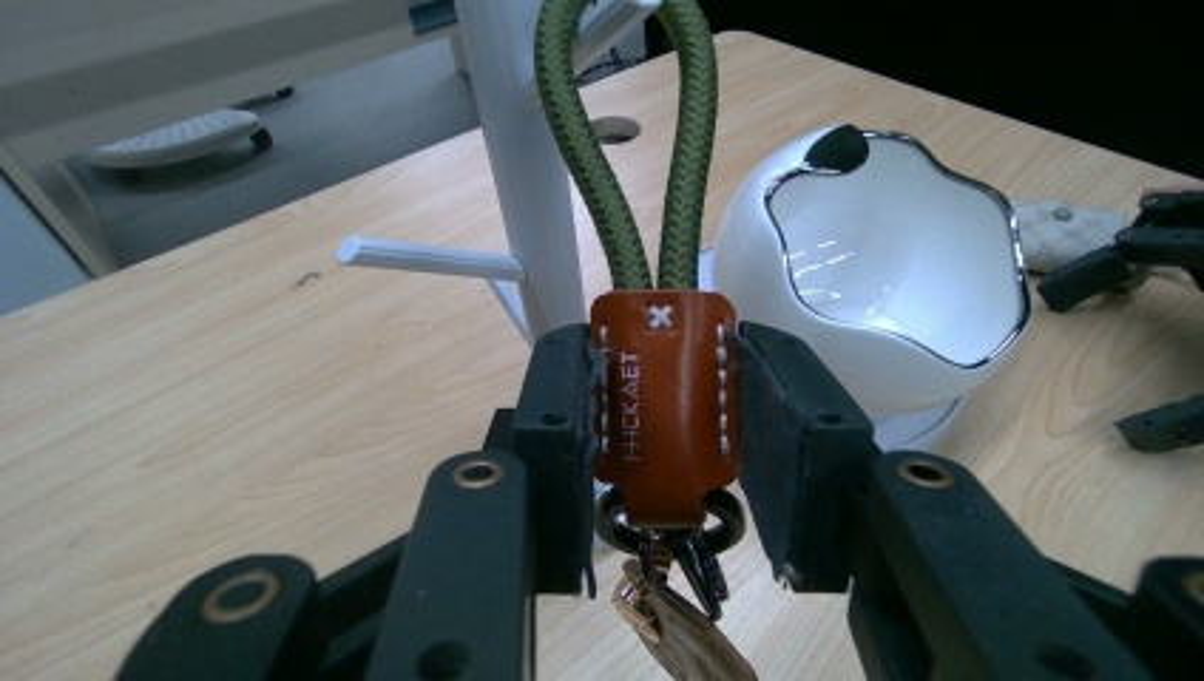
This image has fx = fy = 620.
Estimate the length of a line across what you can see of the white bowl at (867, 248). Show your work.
Actual size: about 12.1 cm
Edges: (759, 168), (1001, 356)
Apparent size = sqrt((1001 - 759)^2 + (356 - 168)^2) = 306 px
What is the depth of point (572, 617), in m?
0.24
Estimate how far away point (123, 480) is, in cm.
29.8
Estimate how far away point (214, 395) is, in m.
0.33
